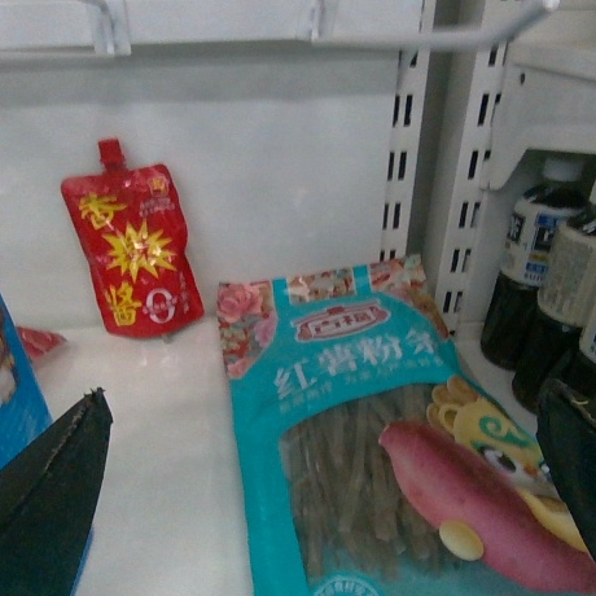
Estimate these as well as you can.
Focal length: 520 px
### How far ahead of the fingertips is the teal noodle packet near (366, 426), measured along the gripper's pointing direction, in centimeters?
Along the tool axis, the teal noodle packet near (366, 426) sits beyond the tool tip by 16.1 centimeters.

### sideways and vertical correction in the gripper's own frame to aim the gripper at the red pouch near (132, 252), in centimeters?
The alignment correction needed for the red pouch near (132, 252) in the tool frame is 12.9 centimeters to the left and 12.4 centimeters down.

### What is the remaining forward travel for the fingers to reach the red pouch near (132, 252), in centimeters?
Only counting the approach direction, the red pouch near (132, 252) is forward of the fingertip plane by 33.6 centimeters.

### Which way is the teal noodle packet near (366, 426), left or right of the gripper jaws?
The teal noodle packet near (366, 426) lies to the gripper's right.

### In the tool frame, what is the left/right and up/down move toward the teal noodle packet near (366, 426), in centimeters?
The alignment correction needed for the teal noodle packet near (366, 426) in the gripper frame is 4.9 centimeters to the right and 16.1 centimeters down.

